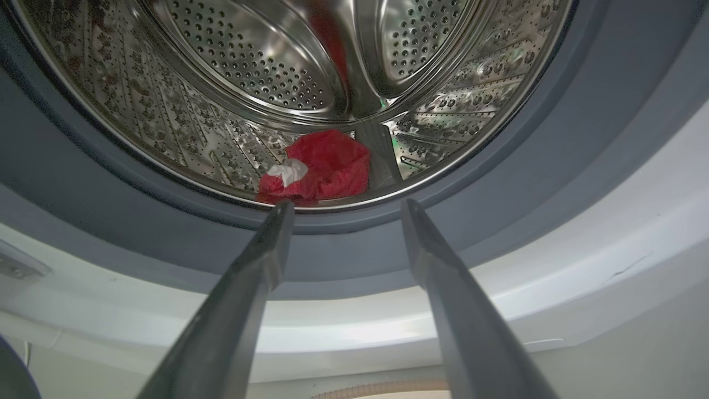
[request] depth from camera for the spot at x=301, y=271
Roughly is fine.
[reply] Roughly 20 centimeters
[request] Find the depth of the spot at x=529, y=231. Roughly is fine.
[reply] Roughly 16 centimeters
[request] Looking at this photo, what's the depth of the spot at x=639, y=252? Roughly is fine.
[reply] Roughly 17 centimeters
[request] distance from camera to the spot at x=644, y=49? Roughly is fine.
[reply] Roughly 11 centimeters
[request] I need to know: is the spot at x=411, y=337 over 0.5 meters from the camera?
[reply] No
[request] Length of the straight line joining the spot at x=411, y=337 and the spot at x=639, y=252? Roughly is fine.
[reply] Roughly 19 centimeters
